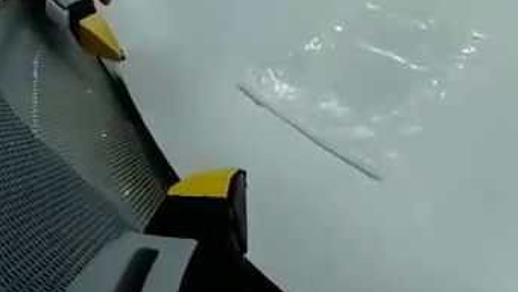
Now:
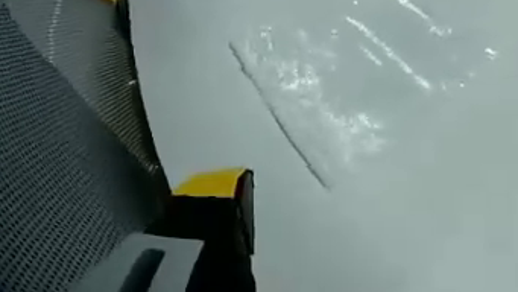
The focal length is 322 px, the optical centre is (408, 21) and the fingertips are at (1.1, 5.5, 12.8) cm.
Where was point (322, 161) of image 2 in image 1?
[363, 160]
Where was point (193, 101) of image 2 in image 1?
[217, 141]
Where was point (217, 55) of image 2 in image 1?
[228, 97]
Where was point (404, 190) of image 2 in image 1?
[449, 164]
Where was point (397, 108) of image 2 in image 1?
[412, 98]
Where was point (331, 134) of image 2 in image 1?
[362, 134]
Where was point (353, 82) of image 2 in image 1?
[363, 87]
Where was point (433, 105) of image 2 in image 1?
[443, 87]
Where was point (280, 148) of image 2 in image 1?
[318, 159]
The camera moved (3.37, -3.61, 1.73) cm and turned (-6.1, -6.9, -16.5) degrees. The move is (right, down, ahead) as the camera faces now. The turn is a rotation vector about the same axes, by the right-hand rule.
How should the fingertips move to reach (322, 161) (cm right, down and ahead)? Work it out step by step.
Same point in image 1: (363, 160)
Lens distortion: too large to triangulate
Estimated depth ~ 21.7 cm
Right of the camera ~ -6.4 cm
Down from the camera ~ 10.4 cm
Offset = (right, down, depth) - fingertips = (-6.4, 10.4, 21.7) - (1.1, 5.5, 12.8) = (-7.5, 4.9, 8.9) cm
Between the fingers? no
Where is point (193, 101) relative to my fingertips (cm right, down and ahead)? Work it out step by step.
Same point in image 1: (217, 141)
Lens distortion: too large to triangulate
Estimated depth ~ 21.7 cm
Right of the camera ~ -17.8 cm
Down from the camera ~ 6.5 cm
Offset = (right, down, depth) - fingertips = (-17.8, 6.5, 21.7) - (1.1, 5.5, 12.8) = (-18.9, 1.0, 8.9) cm
Between the fingers? no
